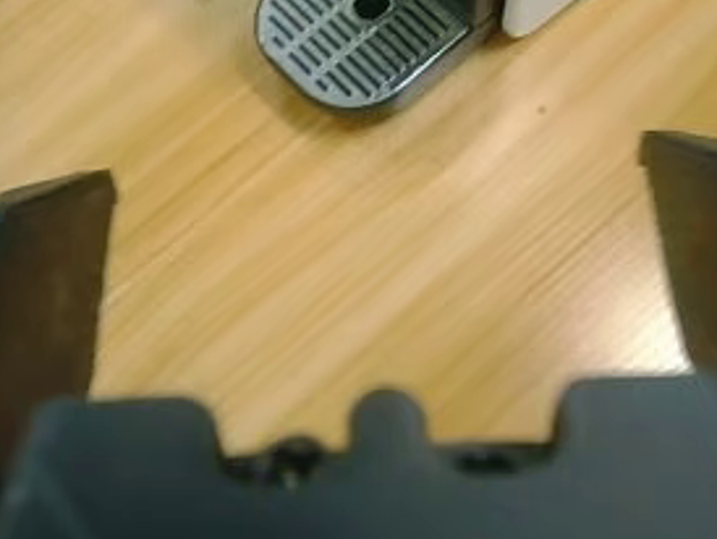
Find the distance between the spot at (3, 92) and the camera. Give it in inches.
15.0
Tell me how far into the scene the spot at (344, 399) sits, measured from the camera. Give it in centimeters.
32.8
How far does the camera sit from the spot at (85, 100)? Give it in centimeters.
37.6
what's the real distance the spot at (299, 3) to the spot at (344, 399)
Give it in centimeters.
17.9
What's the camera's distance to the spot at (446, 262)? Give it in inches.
13.4
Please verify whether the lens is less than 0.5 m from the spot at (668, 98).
yes
